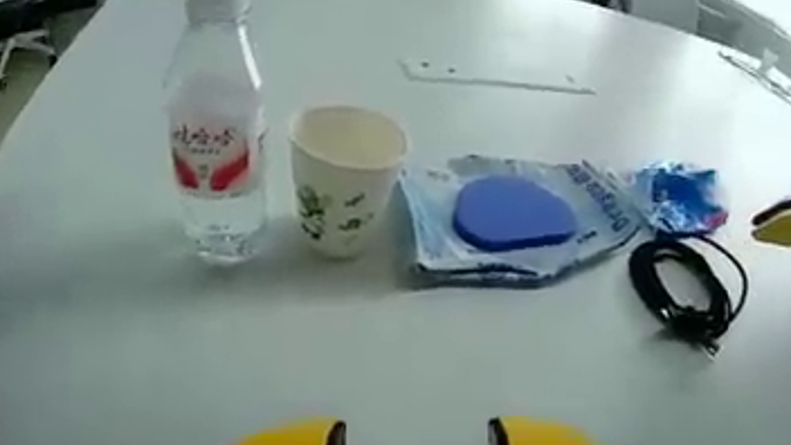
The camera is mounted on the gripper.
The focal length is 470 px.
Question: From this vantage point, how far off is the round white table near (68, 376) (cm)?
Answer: 20 cm from the camera.

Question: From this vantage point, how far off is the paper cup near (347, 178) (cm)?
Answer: 26 cm from the camera.

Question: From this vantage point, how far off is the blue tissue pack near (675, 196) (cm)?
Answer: 44 cm from the camera.

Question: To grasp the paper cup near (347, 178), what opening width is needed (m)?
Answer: I'd say 0.06 m.

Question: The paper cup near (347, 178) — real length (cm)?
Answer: 10 cm end to end.

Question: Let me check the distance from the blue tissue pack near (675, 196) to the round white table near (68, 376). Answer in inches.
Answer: My estimate is 21 in.

